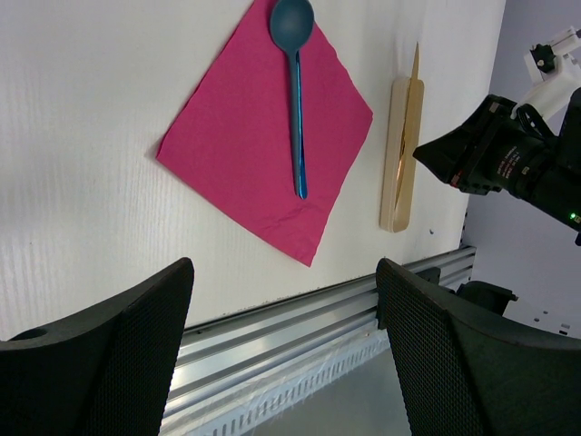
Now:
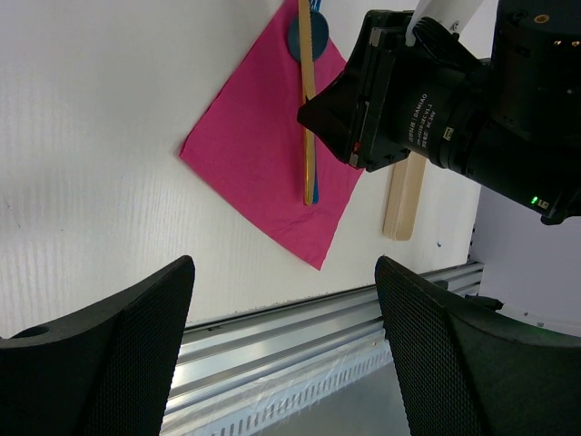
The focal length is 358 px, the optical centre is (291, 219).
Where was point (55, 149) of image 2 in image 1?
[18, 157]
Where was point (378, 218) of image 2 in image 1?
[369, 209]
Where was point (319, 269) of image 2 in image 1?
[309, 265]
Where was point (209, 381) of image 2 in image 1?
[199, 385]
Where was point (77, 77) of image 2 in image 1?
[37, 77]
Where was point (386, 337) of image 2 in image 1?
[379, 328]
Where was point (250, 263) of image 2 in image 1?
[237, 264]
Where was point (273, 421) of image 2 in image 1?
[266, 417]
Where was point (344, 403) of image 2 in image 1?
[338, 394]
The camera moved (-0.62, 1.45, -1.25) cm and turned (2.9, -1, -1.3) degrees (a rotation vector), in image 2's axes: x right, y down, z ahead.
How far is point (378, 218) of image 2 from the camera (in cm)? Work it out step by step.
Same point in image 1: (369, 209)
Lens distortion: small
Without the rotation = (369, 209) rotated by (-2.9, 1, 1.3) degrees = (376, 229)
Disparity in y = 229 − 218 = 11 px
Pixels from centre = 229 − 219 = 10 px
Depth = (focal length × move down − pixels from centre × move ahead) ÷ disparity = (358 × 1.45 − 10 × (-1.25)) ÷ 11 = (519.1 − (-12.5)) ÷ 11 = 531.6 ÷ 11 = 48.3 cm
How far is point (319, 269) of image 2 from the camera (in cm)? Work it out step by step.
Same point in image 1: (309, 265)
Lens distortion: small
Without the rotation = (309, 265) rotated by (-2.9, 1, 1.3) degrees = (314, 284)
Disparity in y = 284 − 269 = 15 px
Pixels from centre = 284 − 219 = 65 px
Depth = (focal length × move down − pixels from centre × move ahead) ÷ disparity = (358 × 1.45 − 65 × (-1.25)) ÷ 15 = (519.1 − (-81.25)) ÷ 15 = 600.35 ÷ 15 = 40.0 cm
